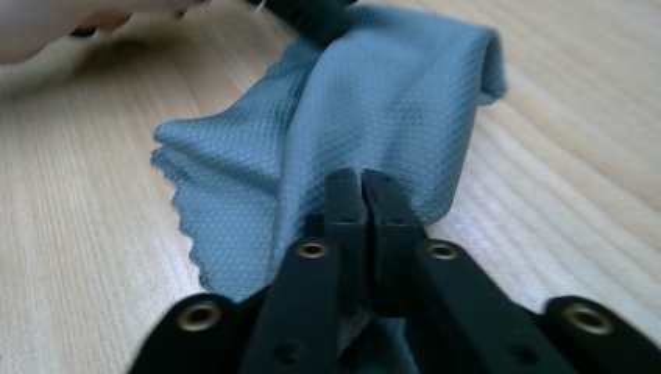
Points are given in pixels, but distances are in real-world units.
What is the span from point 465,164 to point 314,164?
7.3 centimetres

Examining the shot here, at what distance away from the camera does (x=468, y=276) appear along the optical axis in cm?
6.4

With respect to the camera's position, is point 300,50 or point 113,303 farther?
point 300,50

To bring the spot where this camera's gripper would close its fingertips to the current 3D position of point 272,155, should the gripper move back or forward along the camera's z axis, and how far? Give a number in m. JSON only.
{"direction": "forward", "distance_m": 0.019}

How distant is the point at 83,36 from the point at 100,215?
0.399ft

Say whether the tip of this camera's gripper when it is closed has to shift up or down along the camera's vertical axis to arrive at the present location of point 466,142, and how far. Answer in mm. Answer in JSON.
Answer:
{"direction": "up", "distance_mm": 24}

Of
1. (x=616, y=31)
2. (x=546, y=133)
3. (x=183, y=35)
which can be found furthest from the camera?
(x=183, y=35)

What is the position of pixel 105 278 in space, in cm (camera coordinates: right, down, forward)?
(-9.2, 3.7, 13.8)

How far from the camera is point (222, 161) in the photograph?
0.13m

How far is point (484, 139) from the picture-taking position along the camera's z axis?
15.1cm

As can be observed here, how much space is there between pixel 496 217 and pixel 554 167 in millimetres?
35

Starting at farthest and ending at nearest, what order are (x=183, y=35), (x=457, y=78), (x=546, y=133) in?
(x=183, y=35) → (x=546, y=133) → (x=457, y=78)

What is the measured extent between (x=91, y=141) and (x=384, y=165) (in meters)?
0.15

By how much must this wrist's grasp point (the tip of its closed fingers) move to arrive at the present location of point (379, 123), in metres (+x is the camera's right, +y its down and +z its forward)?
(0.010, -0.033, 0.018)

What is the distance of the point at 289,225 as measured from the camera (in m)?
0.10

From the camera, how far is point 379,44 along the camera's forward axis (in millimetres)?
152

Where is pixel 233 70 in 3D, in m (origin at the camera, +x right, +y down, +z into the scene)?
(-0.053, -0.065, 0.187)

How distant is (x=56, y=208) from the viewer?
6.20 inches

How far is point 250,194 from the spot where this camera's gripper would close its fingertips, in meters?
0.05

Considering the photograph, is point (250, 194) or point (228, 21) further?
point (228, 21)

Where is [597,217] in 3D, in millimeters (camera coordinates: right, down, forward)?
(103, 11, 129)

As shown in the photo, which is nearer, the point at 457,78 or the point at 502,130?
the point at 457,78

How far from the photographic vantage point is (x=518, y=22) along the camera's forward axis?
0.18 meters

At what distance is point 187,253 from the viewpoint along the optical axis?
139 mm

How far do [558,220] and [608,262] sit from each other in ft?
0.07

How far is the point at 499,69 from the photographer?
0.16 meters

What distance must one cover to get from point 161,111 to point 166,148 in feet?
0.09
